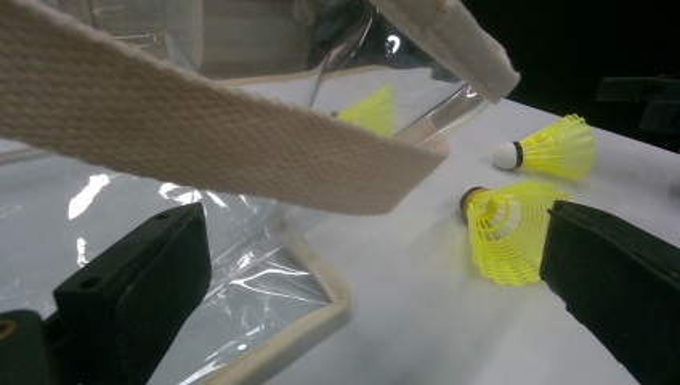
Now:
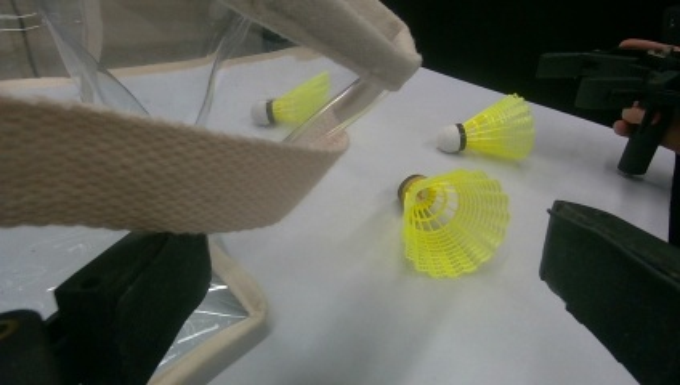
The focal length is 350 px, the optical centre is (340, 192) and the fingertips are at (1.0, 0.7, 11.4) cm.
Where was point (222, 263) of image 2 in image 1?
[305, 254]
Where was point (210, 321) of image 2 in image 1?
[296, 306]
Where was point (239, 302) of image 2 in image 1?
[323, 290]
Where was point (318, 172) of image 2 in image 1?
[423, 171]
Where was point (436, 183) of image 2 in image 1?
[500, 195]
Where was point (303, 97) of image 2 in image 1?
[367, 113]
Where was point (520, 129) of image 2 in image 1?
[579, 148]
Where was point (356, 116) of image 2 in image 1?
[453, 125]
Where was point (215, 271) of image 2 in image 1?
[300, 261]
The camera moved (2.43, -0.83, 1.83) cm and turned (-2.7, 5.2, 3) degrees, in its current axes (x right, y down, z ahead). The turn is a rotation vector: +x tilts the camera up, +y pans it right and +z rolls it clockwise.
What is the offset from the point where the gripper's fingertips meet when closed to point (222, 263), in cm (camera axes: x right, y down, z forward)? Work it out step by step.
Same point in image 1: (305, 254)
Lens distortion: small
Corrected for the turn = (305, 254) rotated by (2.7, -5.2, -3) degrees = (276, 240)
Parallax in x = 276 - 222 = 54 px
Pixels from centre = 276 - 340 = -64 px
Depth = (focal length * move right - pixels from centre * move ahead) / parallax = (350 * 2.43 - (-64) * 1.83) / 54 = (850.5 - (-117.12)) / 54 = 967.62 / 54 = 17.9 cm
Right of the camera = (x - centre x) * depth / focal length = (222 - 340) * 17.9 / 350 = -6.0 cm
Down from the camera = (y - centre y) * depth / focal length = (263 - 192) * 17.9 / 350 = 3.6 cm
Offset = (right, down, depth) - fingertips = (-6.0, 3.6, 17.9) - (1.0, 0.7, 11.4) = (-7.0, 2.9, 6.5) cm
Between the fingers? no
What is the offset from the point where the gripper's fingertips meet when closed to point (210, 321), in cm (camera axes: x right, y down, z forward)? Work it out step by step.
Same point in image 1: (296, 306)
Lens distortion: small
Corrected for the turn = (296, 306) rotated by (2.7, -5.2, -3) degrees = (270, 293)
Parallax in x = 270 - 210 = 60 px
Pixels from centre = 270 - 340 = -70 px
Depth = (focal length * move right - pixels from centre * move ahead) / parallax = (350 * 2.43 - (-70) * 1.83) / 60 = (850.5 - (-128.1)) / 60 = 978.6 / 60 = 16.3 cm
Right of the camera = (x - centre x) * depth / focal length = (210 - 340) * 16.3 / 350 = -6.1 cm
Down from the camera = (y - centre y) * depth / focal length = (321 - 192) * 16.3 / 350 = 6.0 cm
Offset = (right, down, depth) - fingertips = (-6.1, 6.0, 16.3) - (1.0, 0.7, 11.4) = (-7.1, 5.3, 4.9) cm
Between the fingers? no
